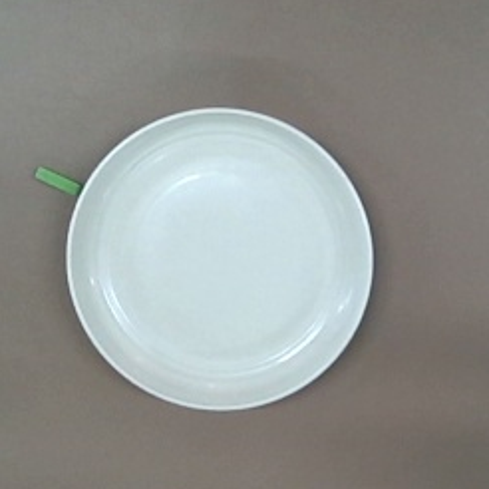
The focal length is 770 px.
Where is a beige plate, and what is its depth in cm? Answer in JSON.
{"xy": [217, 259], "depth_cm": 51.9}
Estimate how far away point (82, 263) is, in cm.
50.4
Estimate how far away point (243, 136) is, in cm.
49.9
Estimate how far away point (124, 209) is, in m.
0.509
